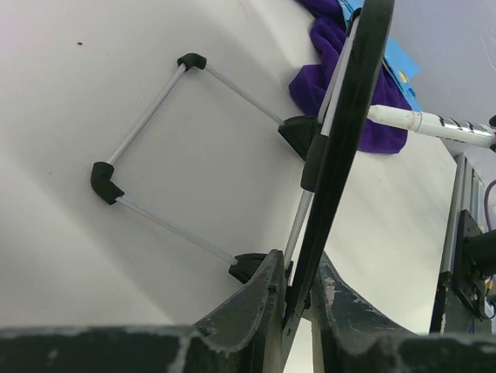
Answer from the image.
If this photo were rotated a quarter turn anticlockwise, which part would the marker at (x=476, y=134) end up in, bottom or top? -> top
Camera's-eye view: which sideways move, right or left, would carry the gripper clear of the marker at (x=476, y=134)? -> left
